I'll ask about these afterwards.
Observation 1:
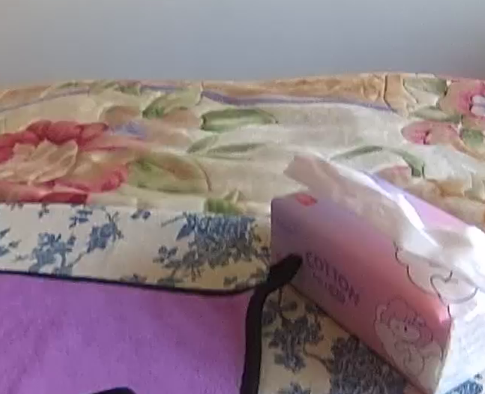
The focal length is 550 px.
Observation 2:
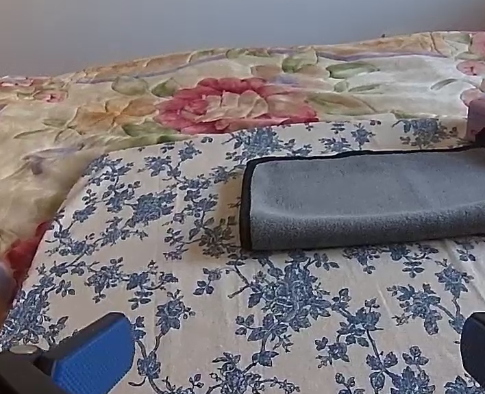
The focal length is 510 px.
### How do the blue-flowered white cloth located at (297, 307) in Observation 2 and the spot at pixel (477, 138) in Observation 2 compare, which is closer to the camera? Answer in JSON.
{"result": "blue-flowered white cloth located at (297, 307) in Observation 2"}

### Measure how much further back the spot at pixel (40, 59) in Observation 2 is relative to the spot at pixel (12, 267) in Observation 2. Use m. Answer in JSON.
{"result_m": 1.285}

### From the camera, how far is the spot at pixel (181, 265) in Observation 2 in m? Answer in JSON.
{"result_m": 0.429}

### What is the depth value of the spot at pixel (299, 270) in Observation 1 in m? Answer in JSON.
{"result_m": 0.341}

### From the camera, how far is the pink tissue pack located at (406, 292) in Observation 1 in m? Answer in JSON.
{"result_m": 0.261}

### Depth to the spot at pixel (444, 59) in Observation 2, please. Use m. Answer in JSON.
{"result_m": 0.938}

